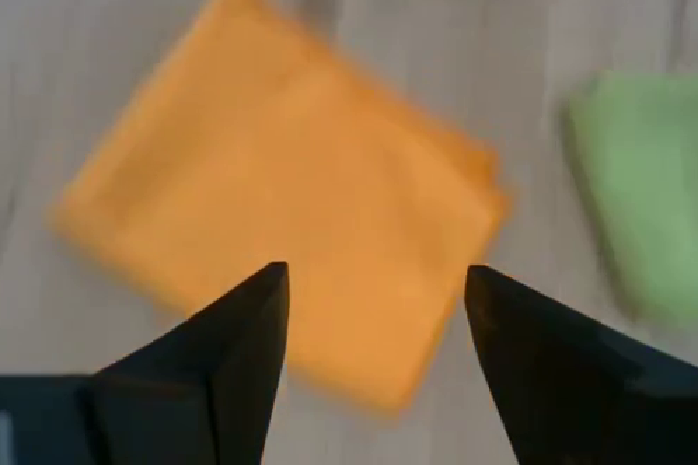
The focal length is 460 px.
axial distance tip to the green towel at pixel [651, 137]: 19.8 cm
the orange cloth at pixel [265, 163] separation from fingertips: 15.8 cm
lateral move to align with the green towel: 19.8 cm to the right
